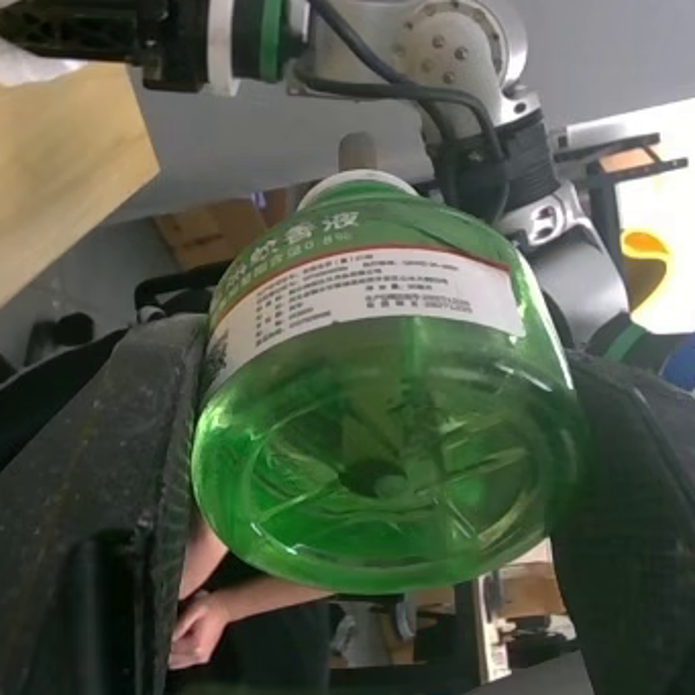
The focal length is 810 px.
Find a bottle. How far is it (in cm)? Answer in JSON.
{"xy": [390, 431], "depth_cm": 7.8}
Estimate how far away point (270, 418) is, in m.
0.078
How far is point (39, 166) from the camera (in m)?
0.462
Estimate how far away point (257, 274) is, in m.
0.088
